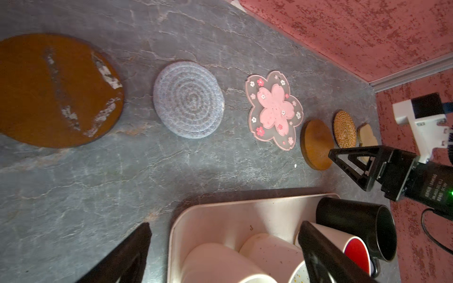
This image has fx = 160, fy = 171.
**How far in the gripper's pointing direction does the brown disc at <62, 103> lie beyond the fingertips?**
Around 95 mm to go.

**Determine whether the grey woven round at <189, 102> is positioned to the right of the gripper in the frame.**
no

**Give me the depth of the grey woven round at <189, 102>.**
Around 229 mm.

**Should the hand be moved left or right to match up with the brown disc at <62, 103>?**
Left, as far as I can tell.

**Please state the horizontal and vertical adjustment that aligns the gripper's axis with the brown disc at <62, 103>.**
Go 162 mm left and 47 mm up.

